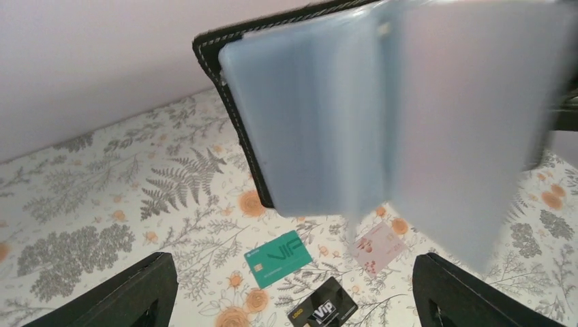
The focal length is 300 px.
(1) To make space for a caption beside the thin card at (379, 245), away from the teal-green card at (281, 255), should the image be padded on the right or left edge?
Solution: right
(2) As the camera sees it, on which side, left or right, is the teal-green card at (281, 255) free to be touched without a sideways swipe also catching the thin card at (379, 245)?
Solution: left
